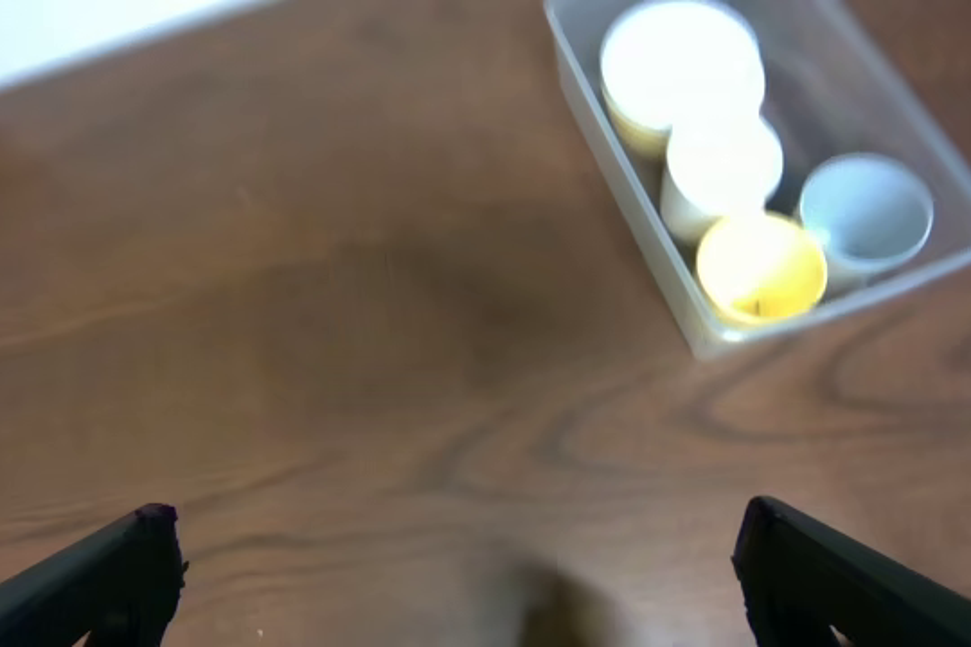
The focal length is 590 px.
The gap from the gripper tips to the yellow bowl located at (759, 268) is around 0.385 m.
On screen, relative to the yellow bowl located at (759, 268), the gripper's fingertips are lower.
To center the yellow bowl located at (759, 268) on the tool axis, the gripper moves 0.218 m right and 0.070 m down.
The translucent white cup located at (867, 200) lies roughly 0.435 m from the fingertips.
